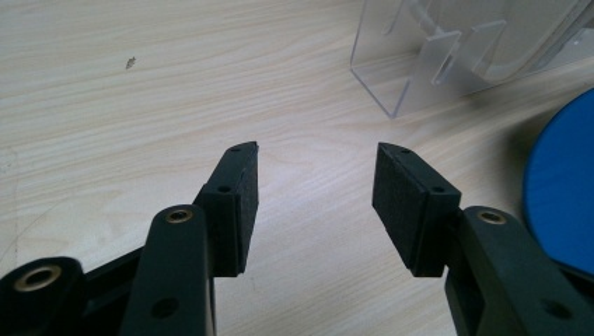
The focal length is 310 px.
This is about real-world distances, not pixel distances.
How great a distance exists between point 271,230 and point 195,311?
128mm

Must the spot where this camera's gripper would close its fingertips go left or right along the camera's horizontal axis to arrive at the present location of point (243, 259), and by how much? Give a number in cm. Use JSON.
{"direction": "left", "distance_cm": 2.5}

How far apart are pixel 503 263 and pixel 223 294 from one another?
133mm

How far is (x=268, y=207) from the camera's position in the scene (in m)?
0.185

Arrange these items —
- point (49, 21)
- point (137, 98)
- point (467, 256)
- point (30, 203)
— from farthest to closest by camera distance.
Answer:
1. point (49, 21)
2. point (137, 98)
3. point (30, 203)
4. point (467, 256)

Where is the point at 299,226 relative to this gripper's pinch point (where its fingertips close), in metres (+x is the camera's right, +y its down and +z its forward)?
(-0.009, 0.032, 0.068)

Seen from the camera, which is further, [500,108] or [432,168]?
[500,108]

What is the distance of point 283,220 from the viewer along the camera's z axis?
18.1cm

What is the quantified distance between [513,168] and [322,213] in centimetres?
14.6

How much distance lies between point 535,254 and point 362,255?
0.385ft

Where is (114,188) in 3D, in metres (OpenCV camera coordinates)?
(-0.112, 0.012, 0.184)

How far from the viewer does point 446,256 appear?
0.081 m

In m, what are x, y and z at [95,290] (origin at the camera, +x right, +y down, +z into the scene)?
(-0.043, 0.026, 0.065)

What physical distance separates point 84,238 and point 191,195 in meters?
0.060

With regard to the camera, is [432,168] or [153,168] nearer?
[432,168]

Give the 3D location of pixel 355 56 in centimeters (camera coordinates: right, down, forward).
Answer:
(4.8, -9.3, 25.4)

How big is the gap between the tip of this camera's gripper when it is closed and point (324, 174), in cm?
9.1

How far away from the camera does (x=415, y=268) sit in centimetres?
8.6

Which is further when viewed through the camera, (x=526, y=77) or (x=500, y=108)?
(x=526, y=77)

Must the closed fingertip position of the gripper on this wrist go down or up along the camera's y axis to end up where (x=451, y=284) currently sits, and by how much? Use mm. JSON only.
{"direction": "down", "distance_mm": 27}

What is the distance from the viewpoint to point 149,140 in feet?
0.677

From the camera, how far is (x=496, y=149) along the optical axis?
0.743 ft

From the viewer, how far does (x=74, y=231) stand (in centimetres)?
16.7

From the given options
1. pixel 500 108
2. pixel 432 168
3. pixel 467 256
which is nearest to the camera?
pixel 467 256

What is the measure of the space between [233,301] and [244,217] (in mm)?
87

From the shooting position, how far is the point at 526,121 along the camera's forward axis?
24.6cm

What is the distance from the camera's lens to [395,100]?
0.804ft
